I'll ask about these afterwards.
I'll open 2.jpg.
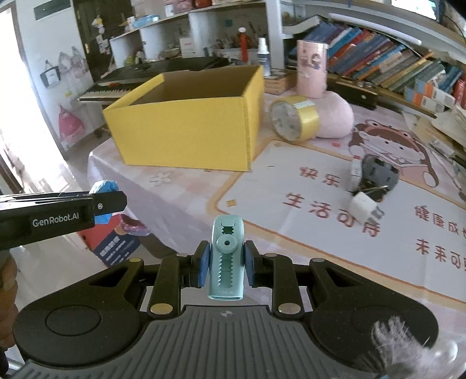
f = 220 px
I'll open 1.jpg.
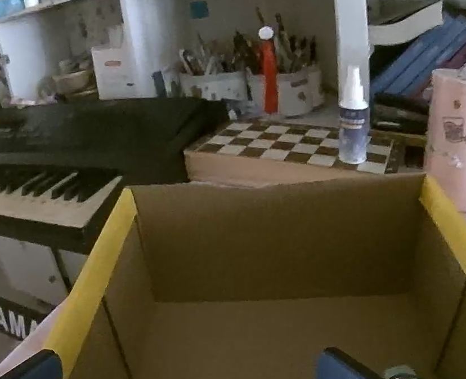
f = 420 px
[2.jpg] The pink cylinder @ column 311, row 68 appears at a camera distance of 0.48 m.
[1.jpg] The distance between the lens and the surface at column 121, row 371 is 0.27 m.
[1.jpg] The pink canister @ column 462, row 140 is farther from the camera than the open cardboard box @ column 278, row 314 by 0.09 m.
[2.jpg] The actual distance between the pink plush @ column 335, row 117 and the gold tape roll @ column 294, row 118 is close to 0.08 m.
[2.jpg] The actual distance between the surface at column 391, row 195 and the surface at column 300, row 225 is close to 0.17 m.
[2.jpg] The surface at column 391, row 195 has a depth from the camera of 0.27 m.
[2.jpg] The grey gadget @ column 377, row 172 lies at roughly 0.26 m from the camera.
